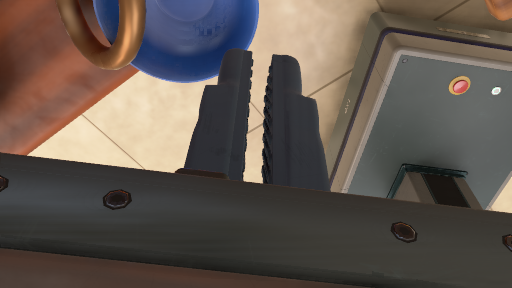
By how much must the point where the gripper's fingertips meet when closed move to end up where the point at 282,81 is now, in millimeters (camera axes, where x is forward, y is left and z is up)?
(-22, -8, -6)

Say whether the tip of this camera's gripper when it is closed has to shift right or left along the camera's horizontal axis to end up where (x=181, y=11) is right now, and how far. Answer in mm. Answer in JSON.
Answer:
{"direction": "left", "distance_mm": 58}

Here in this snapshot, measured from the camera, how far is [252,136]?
1348 mm

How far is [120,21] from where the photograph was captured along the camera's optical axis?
0.253 m

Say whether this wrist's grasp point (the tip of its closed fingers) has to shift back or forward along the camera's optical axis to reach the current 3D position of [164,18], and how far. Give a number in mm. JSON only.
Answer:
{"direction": "forward", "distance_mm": 157}

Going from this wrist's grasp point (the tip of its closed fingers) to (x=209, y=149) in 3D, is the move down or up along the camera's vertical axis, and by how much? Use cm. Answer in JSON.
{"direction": "down", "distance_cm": 2.8}

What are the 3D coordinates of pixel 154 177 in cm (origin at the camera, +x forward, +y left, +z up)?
(7.7, 1.9, -0.6)

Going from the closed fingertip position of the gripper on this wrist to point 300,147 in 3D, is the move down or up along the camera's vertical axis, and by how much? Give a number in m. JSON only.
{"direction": "down", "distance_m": 0.028}

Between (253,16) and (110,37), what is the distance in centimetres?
10.0

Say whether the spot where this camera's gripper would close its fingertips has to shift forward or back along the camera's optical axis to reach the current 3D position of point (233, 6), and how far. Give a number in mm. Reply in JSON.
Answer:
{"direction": "forward", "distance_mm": 146}

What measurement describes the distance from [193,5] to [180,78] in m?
0.057

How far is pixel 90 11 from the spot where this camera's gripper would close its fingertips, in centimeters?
22.2

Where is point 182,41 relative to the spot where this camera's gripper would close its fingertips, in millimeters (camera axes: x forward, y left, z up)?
(163, 58, 53)

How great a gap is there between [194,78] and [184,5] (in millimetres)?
57

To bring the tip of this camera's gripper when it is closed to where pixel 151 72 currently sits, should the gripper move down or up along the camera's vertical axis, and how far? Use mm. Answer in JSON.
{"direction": "up", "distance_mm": 26}

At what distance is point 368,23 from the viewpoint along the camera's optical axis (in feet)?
3.566

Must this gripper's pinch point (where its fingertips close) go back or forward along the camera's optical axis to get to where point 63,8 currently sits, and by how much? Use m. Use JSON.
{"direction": "forward", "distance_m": 0.140}

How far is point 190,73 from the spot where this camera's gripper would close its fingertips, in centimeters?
16.0

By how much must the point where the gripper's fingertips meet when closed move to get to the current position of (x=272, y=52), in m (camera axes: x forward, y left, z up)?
(1.016, -0.045, 0.232)

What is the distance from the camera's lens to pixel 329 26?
3.721 ft
